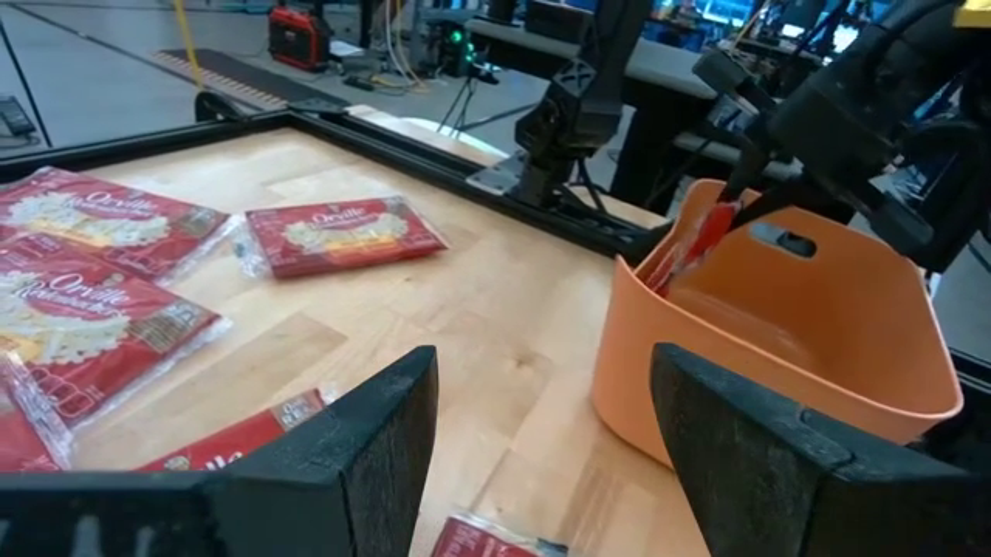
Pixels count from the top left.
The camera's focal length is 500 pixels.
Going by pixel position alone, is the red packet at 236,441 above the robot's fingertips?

no

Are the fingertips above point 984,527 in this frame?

yes

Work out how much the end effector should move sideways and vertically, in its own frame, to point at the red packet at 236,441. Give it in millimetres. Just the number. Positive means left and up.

[+150, -114]

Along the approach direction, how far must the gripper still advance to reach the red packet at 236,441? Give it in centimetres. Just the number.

12.3

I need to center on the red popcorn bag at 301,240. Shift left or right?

left

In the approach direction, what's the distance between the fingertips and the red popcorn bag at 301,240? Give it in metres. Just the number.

0.321

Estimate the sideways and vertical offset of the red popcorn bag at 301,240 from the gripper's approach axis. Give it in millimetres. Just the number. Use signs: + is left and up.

[+182, -57]

